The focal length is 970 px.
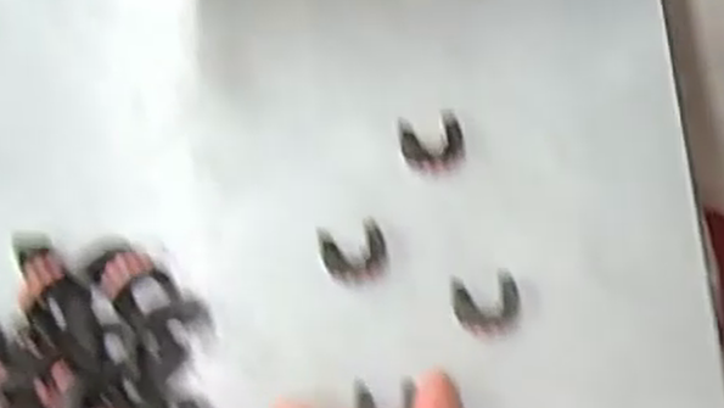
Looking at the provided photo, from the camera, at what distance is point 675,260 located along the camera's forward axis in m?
0.246

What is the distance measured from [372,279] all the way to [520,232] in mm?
39

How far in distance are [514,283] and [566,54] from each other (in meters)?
0.060

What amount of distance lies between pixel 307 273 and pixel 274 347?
0.020 metres

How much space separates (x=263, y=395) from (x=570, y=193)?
9.2cm

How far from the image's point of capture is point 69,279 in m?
0.242

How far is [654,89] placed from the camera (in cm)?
25.0

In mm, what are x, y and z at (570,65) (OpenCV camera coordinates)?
(53, -36, 252)

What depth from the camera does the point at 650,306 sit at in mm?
245

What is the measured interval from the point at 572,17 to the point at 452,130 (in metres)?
0.042

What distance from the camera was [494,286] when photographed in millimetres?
244

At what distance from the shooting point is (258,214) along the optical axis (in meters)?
0.250

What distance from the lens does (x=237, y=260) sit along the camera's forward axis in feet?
0.818

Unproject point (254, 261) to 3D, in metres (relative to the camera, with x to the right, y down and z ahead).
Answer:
(-0.028, 0.015, 0.249)

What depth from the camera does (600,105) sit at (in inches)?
9.85

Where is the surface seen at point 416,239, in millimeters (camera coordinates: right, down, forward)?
(14, 9, 248)

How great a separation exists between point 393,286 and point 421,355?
0.018 meters

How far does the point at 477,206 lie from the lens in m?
0.248
